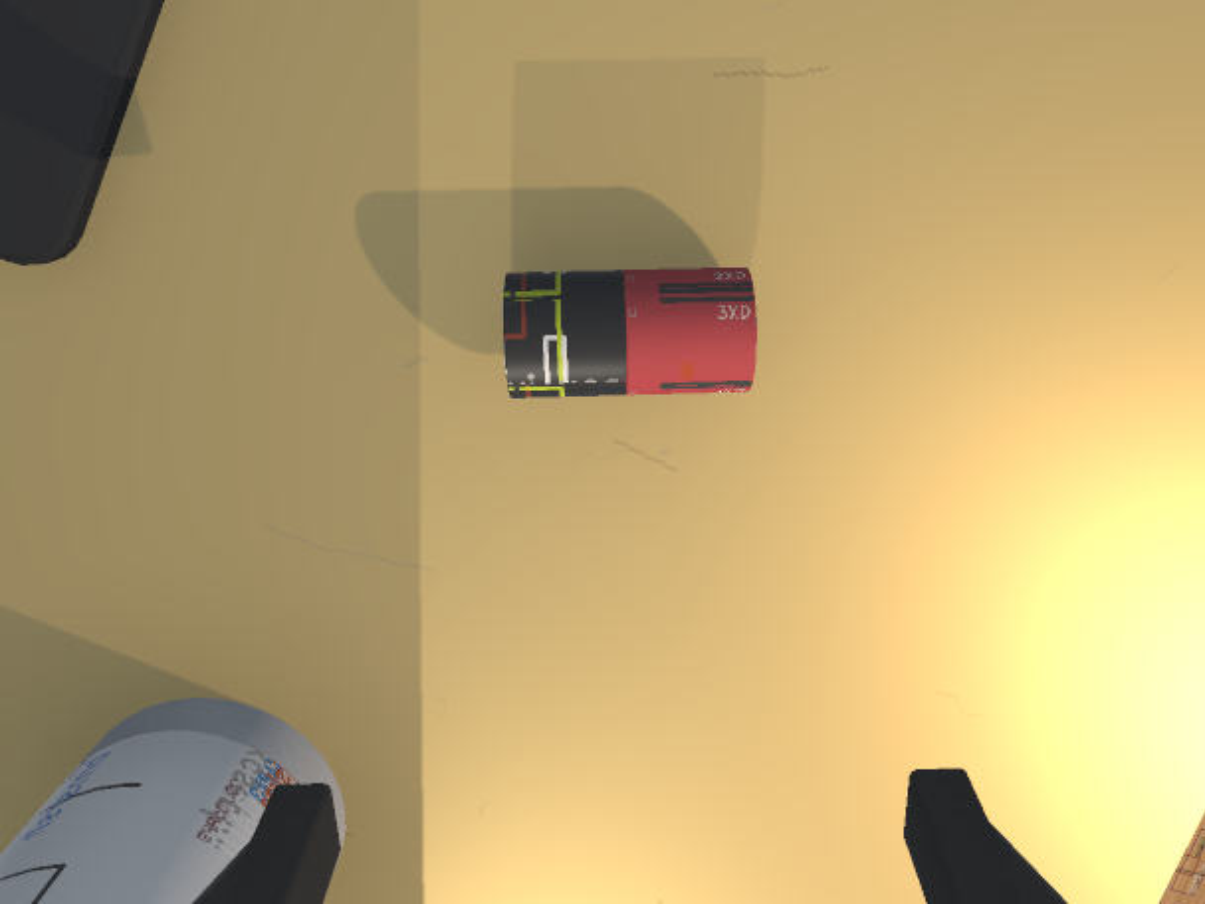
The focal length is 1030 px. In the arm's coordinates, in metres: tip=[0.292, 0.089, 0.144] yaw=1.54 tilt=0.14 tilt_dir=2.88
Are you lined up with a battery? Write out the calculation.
Battery: at (629, 332)
Going straight down, the gripper lands at: (608, 548)
Offset right in the image ≈ 0.005 m
Offset up in the image ≈ 0.054 m
Image right, in the arm's axes = (cos(yaw), sin(yaw)) = (cos(1.54), sin(1.54)) = (0.031, 1.000)
Image up, in the arm's axes = (-sin(yaw), cos(yaw)) = (-1.000, 0.031)
Move = offset right × image right + offset up × image up = 0.005 × (0.031, 1.000) + 0.054 × (-1.000, 0.031) = (-0.054, 0.007) m
Target = tip + move = (0.292, 0.089) + (-0.054, 0.007) = (0.238, 0.096) m
Distance to move = √((-0.054)² + 0.007²) = 0.054 m
Lined up (within 0.02 m)? 0.054 ≥ 0.02, so no
